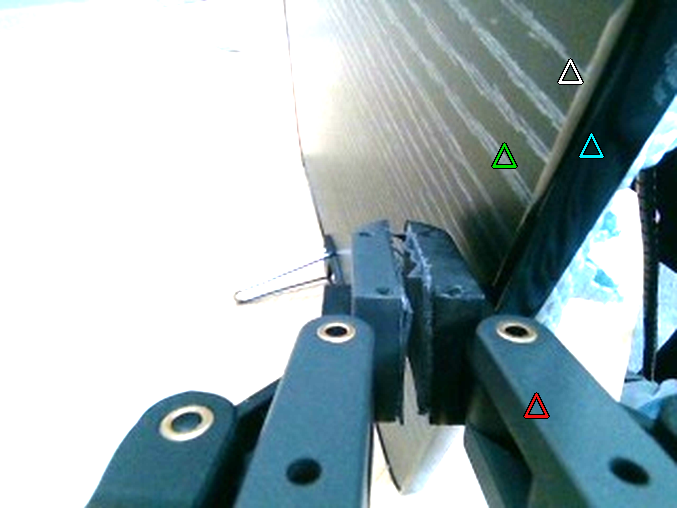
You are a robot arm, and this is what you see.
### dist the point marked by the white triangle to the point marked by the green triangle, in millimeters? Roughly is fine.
21

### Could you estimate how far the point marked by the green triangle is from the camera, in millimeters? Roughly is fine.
82

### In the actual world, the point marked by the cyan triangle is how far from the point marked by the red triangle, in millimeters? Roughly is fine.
37

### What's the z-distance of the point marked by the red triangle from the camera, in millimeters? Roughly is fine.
57

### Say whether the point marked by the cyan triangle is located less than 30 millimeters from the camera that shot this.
No

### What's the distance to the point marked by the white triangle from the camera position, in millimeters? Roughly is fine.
63

